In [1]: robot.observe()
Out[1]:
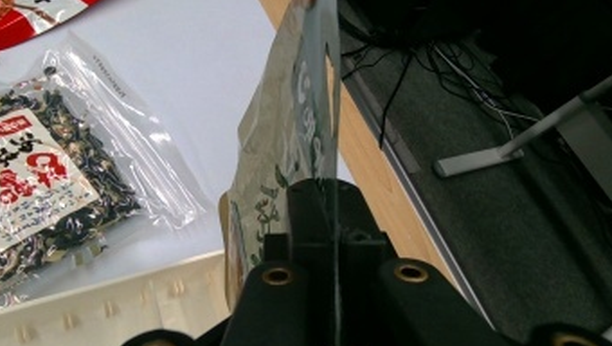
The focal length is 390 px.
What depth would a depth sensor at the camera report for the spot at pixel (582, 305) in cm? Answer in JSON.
{"result_cm": 149}

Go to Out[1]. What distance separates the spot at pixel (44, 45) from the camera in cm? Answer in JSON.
{"result_cm": 35}

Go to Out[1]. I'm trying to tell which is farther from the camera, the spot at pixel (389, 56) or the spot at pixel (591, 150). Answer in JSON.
{"result": "spot at pixel (389, 56)"}

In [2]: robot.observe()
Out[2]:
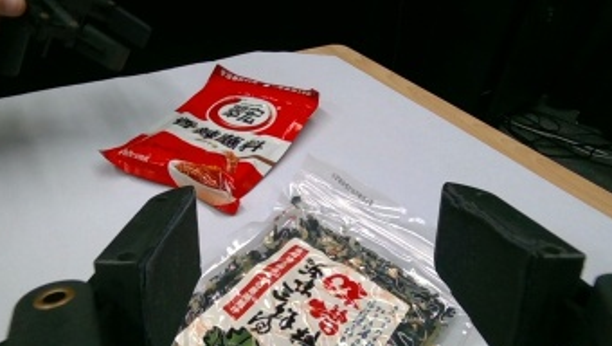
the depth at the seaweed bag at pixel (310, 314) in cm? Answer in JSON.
{"result_cm": 25}

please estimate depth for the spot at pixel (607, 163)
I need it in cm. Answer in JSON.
{"result_cm": 170}

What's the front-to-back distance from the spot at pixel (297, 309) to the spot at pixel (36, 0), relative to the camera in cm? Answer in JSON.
{"result_cm": 6}

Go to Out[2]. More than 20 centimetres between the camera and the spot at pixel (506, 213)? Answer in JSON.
{"result": false}

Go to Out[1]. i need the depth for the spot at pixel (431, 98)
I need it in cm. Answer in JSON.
{"result_cm": 173}

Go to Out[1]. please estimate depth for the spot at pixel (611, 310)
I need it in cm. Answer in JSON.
{"result_cm": 153}

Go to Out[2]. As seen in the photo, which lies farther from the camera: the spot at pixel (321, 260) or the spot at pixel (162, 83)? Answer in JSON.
{"result": "spot at pixel (162, 83)"}

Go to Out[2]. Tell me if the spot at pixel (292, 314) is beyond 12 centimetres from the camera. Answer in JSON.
{"result": true}

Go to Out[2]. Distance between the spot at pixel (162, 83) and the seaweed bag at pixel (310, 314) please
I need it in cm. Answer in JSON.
{"result_cm": 40}

